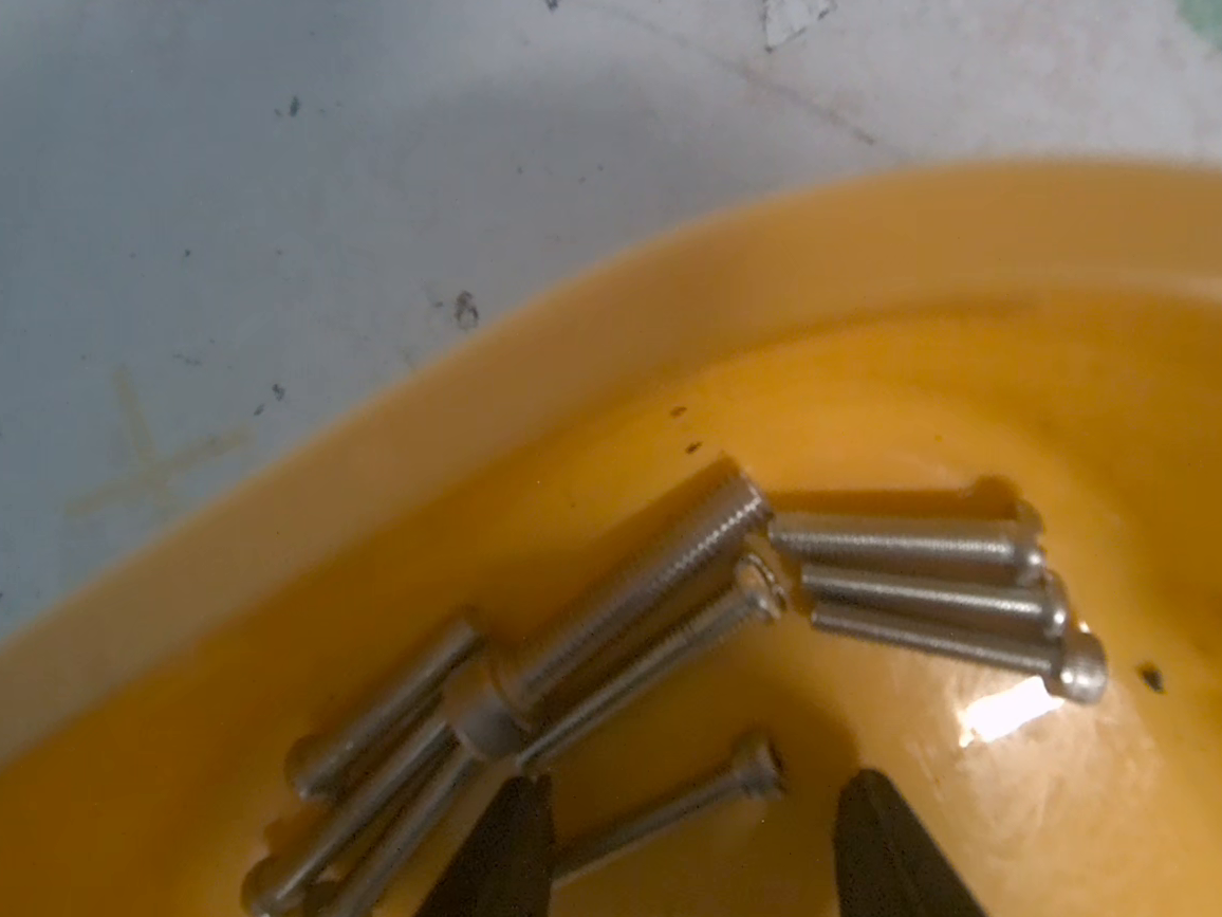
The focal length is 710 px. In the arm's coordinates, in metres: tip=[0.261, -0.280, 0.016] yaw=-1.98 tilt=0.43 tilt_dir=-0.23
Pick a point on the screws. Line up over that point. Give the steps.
Screws: at (645, 584)
Spot straight below the gripper: (691, 783)
Gap right in the image ≈ -0.005 m
Gap up in the image ≈ 0.027 m
Image right, in the arm's axes = (cos(yaw), sin(yaw)) = (cos(-1.98), sin(-1.98)) = (-0.398, -0.917)
Image up, in the arm's axes = (-sin(yaw), cos(yaw)) = (0.917, -0.398)
Move = gap right × image right + gap up × image up = -0.005 × (-0.398, -0.917) + 0.027 × (0.917, -0.398) = (0.027, -0.006) m
Goal = tip + move = (0.261, -0.280) + (0.027, -0.006) = (0.288, -0.286) m
Distance to move = √(0.027² + (-0.006)²) = 0.028 m
Lined up to begin with (within 0.02 m)? 0.028 ≥ 0.02, so no
